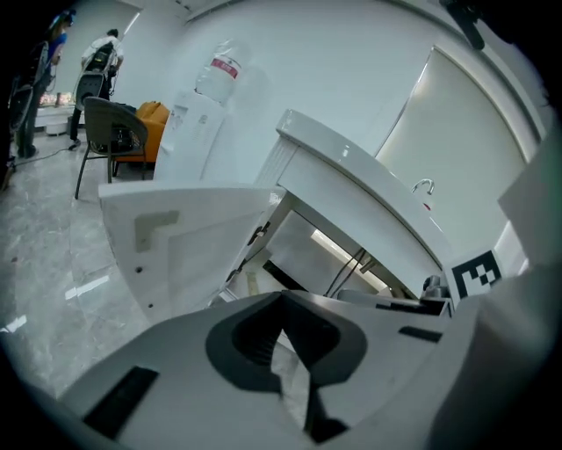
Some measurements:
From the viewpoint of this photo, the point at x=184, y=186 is 8.8 centimeters away.
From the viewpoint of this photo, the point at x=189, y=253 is 14.7 centimeters away.
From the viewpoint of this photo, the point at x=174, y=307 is 19.7 centimeters away.
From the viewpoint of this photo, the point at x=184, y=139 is 65.6 centimeters away.
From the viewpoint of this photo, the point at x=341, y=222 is 26.1 centimeters away.
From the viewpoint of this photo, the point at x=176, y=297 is 18.5 centimeters away.
